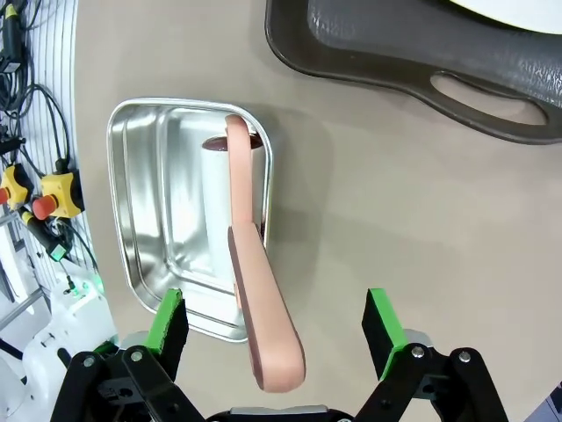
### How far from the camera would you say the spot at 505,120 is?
14.5 cm, roughly.

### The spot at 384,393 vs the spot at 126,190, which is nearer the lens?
The spot at 384,393 is in front.

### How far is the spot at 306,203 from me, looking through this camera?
I'd say 24.1 cm.

